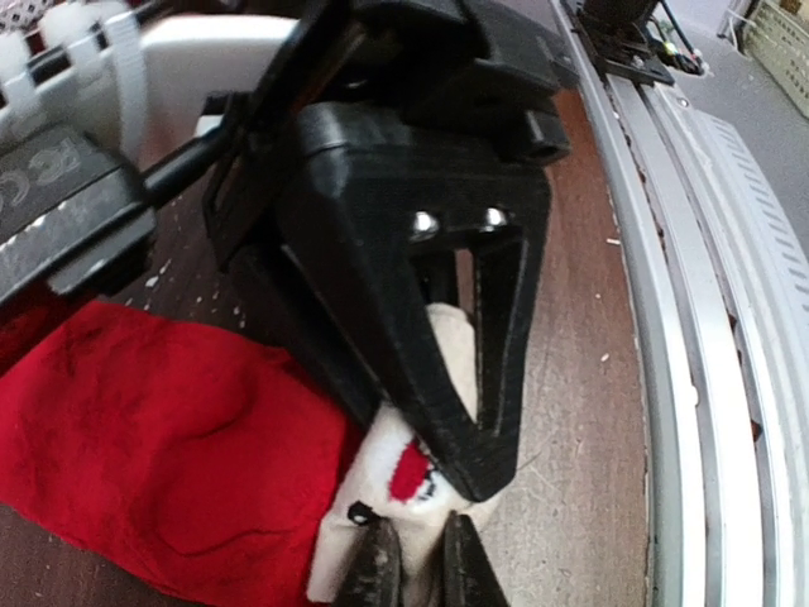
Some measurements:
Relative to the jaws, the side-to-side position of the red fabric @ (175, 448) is seven centimetres left.
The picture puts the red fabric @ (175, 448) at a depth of ten centimetres.
